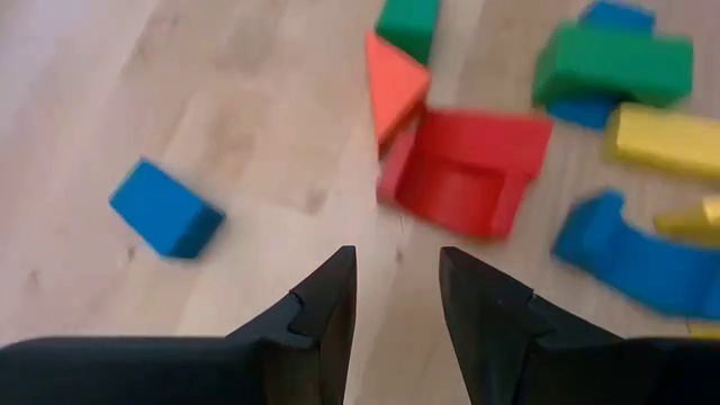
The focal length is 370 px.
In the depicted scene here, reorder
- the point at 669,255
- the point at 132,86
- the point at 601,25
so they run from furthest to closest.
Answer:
the point at 132,86 → the point at 601,25 → the point at 669,255

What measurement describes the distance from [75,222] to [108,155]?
3.9 cm

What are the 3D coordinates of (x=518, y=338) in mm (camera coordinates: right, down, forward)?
(26, 22, 61)

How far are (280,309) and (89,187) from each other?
185 mm

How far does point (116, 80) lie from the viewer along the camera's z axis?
209 millimetres

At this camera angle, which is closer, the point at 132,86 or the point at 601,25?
the point at 601,25

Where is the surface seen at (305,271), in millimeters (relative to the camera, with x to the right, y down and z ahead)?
(-28, 32, 179)

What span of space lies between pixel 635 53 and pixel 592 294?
0.114m

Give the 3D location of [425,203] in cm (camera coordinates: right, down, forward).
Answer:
(3.0, -0.1, 17.4)

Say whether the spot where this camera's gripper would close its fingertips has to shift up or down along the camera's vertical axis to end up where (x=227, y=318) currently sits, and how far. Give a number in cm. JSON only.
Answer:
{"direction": "down", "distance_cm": 3.6}

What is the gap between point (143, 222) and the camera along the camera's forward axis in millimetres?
170

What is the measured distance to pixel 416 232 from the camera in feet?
0.595

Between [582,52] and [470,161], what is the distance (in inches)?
2.84

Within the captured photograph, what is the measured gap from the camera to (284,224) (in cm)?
18.5

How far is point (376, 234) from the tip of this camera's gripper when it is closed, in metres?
0.073

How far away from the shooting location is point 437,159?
18.1 cm

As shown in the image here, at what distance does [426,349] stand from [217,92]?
6.89 inches

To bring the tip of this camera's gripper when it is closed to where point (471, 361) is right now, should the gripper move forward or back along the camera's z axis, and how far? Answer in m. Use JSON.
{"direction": "back", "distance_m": 0.028}

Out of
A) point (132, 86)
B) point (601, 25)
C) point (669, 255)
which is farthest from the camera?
point (132, 86)

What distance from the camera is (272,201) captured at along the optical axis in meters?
0.188

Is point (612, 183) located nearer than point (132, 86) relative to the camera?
Yes

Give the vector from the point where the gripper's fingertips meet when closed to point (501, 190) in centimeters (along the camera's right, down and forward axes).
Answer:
(5.1, -2.6, 5.0)

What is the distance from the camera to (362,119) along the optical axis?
197 mm

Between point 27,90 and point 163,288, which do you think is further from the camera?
point 27,90

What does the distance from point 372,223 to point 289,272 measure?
4.8cm

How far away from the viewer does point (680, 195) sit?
0.180 metres

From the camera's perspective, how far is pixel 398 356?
0.169 meters
